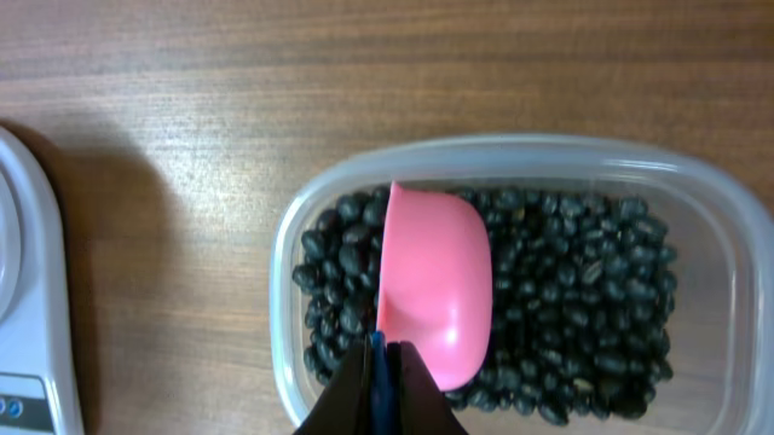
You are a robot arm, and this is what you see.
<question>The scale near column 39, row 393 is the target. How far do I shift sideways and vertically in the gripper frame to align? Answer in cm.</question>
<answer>left by 21.1 cm / down by 12.6 cm</answer>
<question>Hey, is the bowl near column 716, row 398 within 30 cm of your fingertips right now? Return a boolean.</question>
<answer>true</answer>
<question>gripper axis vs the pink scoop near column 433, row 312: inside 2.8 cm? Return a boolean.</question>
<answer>true</answer>
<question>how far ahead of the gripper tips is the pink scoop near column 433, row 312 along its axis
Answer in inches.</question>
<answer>approx. 1.0 in</answer>
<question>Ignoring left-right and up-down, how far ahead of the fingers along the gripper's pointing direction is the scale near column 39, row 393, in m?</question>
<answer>approx. 0.099 m</answer>
